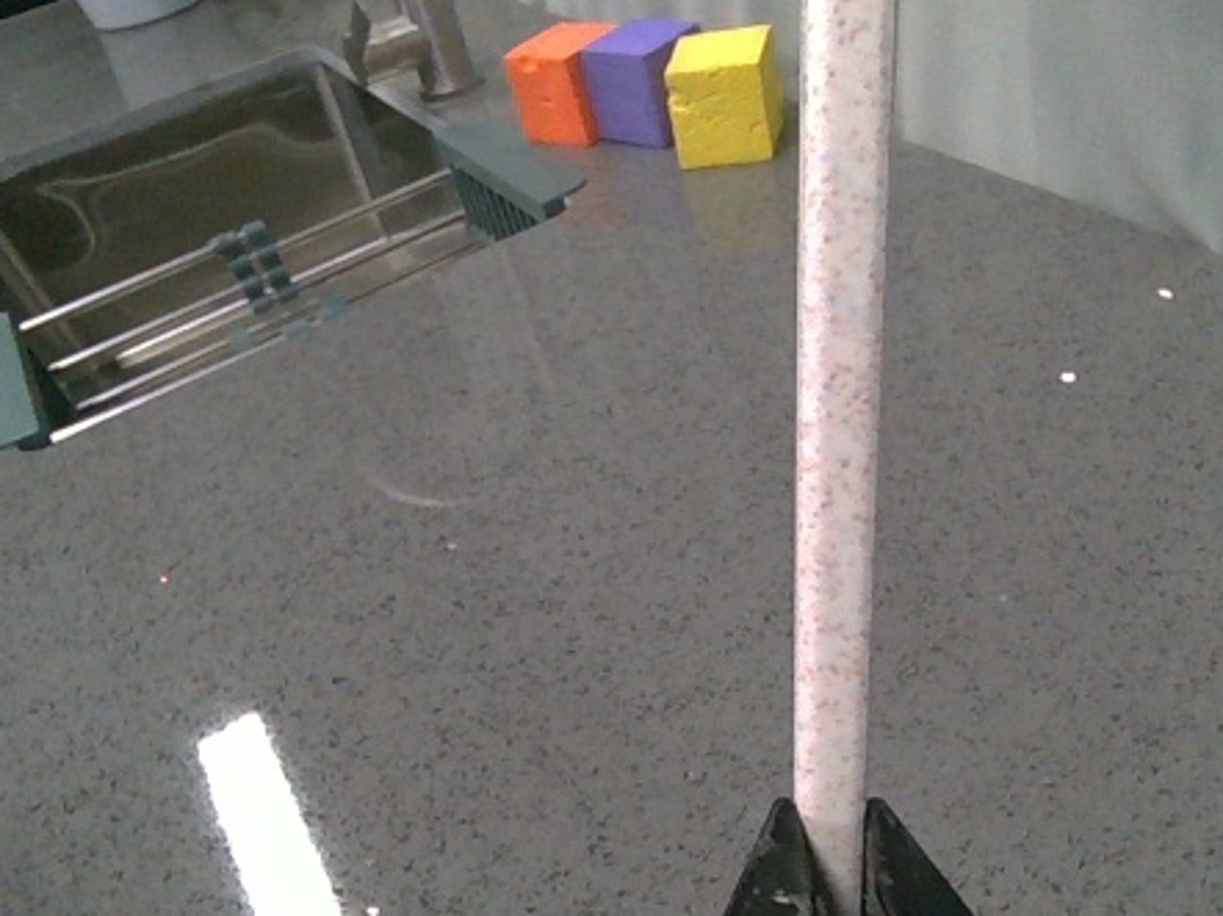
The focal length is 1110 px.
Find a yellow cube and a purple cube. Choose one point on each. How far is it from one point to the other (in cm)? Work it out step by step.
Yellow cube: pixel (723, 87), depth: about 66.9 cm
Purple cube: pixel (626, 62), depth: about 71.3 cm
Gap in the image plane: about 7.2 cm
Depth gap = 71.3 - 66.9 = 4.4 cm
Total distance = sqrt(gap in the image plane^2 + depth gap^2) = sqrt(7.2^2 + 4.4^2) = 8.4 cm
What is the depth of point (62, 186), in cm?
106.0
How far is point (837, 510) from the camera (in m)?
0.085
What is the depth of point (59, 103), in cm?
119.8
